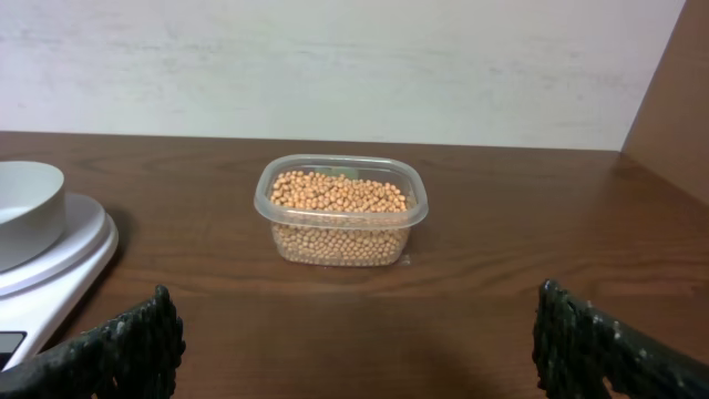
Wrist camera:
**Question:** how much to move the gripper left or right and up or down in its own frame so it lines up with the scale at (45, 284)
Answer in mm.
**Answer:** 240 millimetres left, 107 millimetres down

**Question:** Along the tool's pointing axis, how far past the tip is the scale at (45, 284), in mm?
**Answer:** 152 millimetres

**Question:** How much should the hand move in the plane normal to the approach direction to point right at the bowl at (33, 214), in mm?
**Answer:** 236 millimetres left, 50 millimetres down

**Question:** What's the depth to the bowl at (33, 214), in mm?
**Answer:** 264 millimetres

